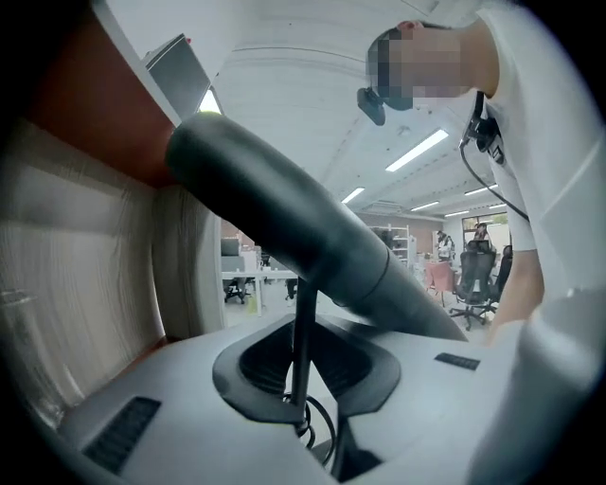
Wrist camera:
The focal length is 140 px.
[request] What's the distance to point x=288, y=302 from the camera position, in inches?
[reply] 110.6 in
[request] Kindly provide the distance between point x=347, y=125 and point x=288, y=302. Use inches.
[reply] 129.9 in
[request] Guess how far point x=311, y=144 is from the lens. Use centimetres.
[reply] 223.0 cm
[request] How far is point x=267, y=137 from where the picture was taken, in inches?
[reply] 80.1 in
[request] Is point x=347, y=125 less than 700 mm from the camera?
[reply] No
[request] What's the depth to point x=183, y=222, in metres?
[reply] 0.192 m
